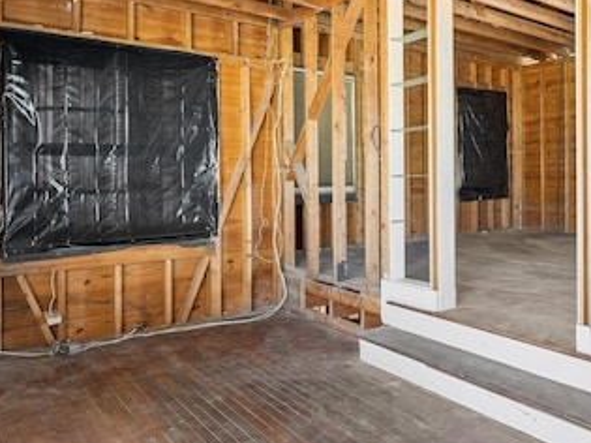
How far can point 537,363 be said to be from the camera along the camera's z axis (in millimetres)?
3183

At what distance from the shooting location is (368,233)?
4.89 metres

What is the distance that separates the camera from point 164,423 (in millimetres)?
3570

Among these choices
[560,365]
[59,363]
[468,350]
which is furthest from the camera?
[59,363]

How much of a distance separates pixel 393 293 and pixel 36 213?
3080mm

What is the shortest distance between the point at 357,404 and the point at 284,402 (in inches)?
19.0

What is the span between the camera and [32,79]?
4.97m

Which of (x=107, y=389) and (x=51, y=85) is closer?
(x=107, y=389)

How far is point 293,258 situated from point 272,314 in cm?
65

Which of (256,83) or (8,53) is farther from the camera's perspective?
(256,83)

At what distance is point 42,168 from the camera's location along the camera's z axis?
5.05m

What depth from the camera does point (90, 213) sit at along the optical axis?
5278mm

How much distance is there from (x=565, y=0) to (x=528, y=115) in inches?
128

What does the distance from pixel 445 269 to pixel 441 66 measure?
1.55m

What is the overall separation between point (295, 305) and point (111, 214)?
2.05 m

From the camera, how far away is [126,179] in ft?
17.7

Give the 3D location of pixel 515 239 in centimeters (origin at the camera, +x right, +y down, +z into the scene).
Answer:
(317, 26, 754)

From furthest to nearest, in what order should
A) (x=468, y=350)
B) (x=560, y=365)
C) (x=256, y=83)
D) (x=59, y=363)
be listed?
1. (x=256, y=83)
2. (x=59, y=363)
3. (x=468, y=350)
4. (x=560, y=365)

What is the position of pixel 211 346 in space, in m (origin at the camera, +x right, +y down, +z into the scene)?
(-0.69, 1.07, 5.07)

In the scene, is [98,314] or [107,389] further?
[98,314]

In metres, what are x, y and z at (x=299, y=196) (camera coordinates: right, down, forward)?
(0.08, -0.31, 6.67)

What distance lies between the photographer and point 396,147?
15.2 feet

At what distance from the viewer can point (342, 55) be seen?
517cm
